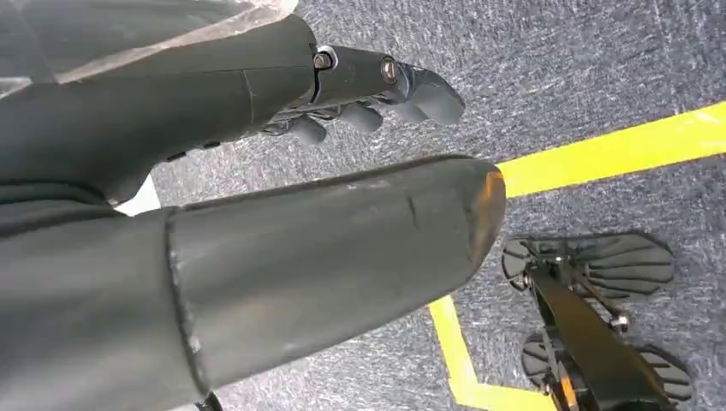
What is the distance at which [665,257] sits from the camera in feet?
1.610

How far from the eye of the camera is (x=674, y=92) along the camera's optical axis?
0.453 meters

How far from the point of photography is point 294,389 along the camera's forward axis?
115.9 centimetres

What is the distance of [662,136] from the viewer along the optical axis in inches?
18.55

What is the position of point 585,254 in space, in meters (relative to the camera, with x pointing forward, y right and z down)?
(0.550, 0.319, 0.064)

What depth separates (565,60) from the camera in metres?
0.511

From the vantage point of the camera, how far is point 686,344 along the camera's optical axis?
0.515m

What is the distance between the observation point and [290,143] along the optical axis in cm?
88.1

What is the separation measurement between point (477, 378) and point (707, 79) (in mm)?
618

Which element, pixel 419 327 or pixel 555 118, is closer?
pixel 555 118

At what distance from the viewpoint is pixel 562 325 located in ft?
1.228

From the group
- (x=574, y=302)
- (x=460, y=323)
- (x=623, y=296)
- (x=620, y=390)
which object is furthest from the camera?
(x=460, y=323)

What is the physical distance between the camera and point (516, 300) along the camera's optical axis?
2.144ft

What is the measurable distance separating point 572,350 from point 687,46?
0.391m

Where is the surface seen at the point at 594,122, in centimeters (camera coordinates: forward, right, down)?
(51.1, 31.0, -12.4)

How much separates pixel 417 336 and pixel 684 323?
471 mm

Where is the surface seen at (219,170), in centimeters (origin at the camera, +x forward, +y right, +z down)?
(108.7, -45.1, -12.2)

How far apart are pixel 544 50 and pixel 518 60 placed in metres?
0.038

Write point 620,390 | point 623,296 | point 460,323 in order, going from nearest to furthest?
point 620,390 < point 623,296 < point 460,323

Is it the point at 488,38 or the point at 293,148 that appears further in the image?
the point at 293,148

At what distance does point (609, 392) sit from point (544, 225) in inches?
13.77

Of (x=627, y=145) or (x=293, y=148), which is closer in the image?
(x=627, y=145)

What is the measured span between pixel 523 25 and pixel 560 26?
5.0 centimetres
